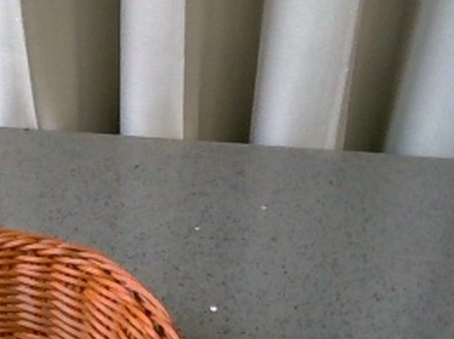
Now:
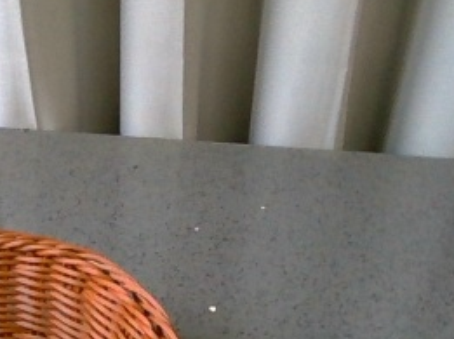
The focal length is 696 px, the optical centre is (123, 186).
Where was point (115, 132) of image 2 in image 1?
[116, 132]
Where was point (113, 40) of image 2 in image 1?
[114, 40]
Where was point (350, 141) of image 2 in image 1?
[351, 141]
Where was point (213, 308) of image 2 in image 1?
[213, 308]
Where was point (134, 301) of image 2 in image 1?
[136, 301]
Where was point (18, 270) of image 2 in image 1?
[19, 269]
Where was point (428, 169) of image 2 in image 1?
[429, 169]
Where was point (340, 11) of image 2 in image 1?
[340, 11]
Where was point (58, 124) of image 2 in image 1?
[58, 123]
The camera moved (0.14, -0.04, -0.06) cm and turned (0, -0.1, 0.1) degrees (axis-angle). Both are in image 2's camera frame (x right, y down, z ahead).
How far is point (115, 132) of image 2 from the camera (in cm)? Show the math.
In image 1: (116, 132)
Lens distortion: small
Corrected for the turn = (116, 132) rotated by (0, 0.1, -0.1) degrees = (117, 132)
Parallax in x = 117 - 115 = 2 px, too small to triangulate
Depth ≈ 71.8 cm
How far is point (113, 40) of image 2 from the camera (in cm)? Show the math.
In image 1: (114, 40)
Lens distortion: small
Corrected for the turn = (114, 40) rotated by (0, 0.1, -0.1) degrees = (115, 40)
Parallax in x = 115 - 113 = 2 px, too small to triangulate
Depth ≈ 66.3 cm
